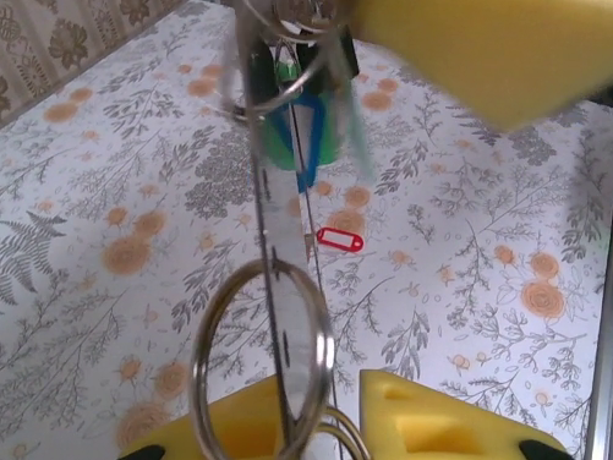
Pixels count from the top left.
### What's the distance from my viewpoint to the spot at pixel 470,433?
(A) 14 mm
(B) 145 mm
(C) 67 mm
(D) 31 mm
(C) 67 mm

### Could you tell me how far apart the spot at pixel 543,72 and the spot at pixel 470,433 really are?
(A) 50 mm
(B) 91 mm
(A) 50 mm

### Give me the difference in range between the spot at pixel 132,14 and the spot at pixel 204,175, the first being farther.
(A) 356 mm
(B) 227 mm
(B) 227 mm

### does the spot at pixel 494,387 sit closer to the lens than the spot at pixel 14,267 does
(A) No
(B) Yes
(B) Yes

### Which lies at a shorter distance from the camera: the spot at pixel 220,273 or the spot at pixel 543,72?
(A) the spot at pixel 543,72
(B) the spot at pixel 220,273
(A) the spot at pixel 543,72

